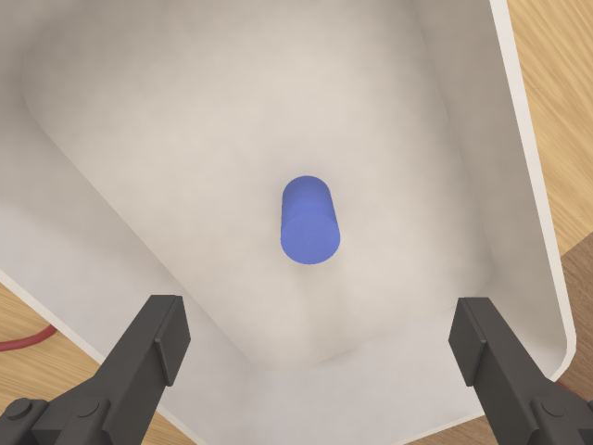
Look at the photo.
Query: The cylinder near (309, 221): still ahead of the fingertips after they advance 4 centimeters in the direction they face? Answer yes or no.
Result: yes
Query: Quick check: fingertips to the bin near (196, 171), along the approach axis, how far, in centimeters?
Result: 10.6
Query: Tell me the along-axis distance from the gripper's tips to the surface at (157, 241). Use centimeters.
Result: 10.4
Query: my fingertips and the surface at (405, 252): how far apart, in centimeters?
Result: 13.8
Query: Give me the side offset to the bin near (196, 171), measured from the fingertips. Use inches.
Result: 2.8 left
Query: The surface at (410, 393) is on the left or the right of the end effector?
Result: right
